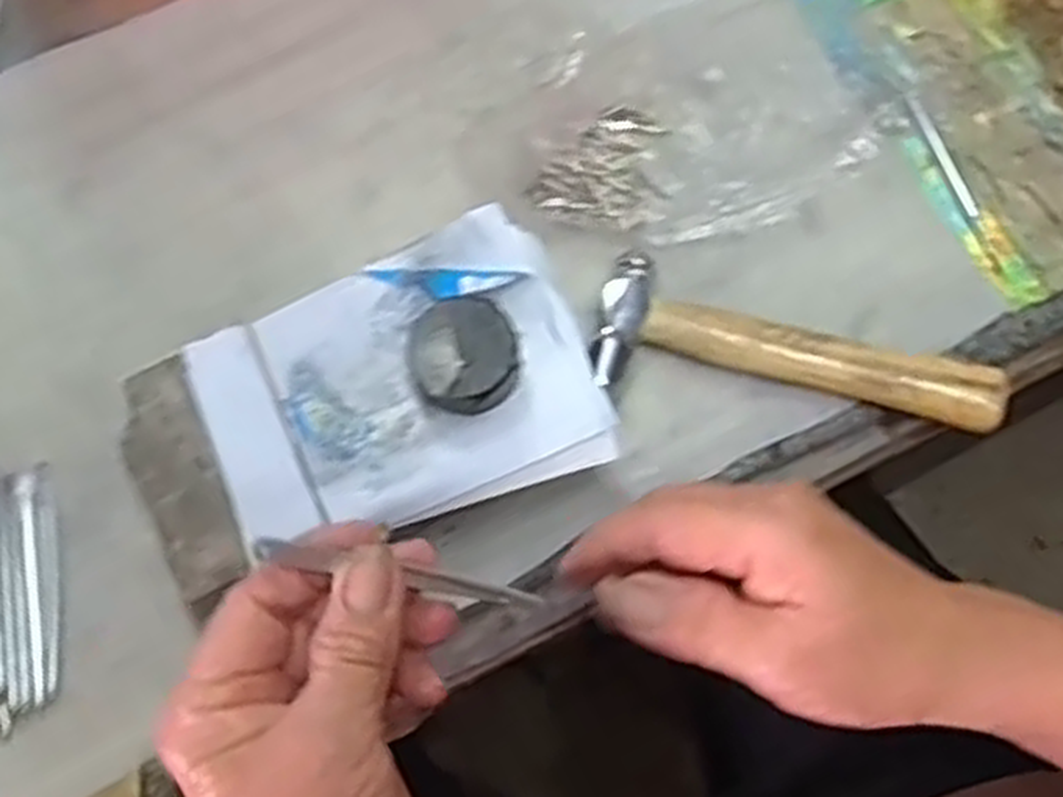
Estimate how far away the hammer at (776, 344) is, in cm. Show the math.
Opposite edges: (599, 325), (1008, 375)
Physical span across the view ≈ 16.3 cm
Span in pixels = √((1008 − 599)² + (375 − 325)²) = 412 px
Focal length ≈ 1110 px
Distance = focal length × physical span ÷ span in pixels = 1110 × 16.3 ÷ 412 = 43.9 cm
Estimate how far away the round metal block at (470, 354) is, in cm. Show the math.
Opposite edges: (463, 296), (463, 415)
Physical span across the view ≈ 4.2 cm
Span in pixels = 415 − 296 = 119 px
Distance = focal length × physical span ÷ span in pixels = 1110 × 4.2 ÷ 119 = 39.2 cm
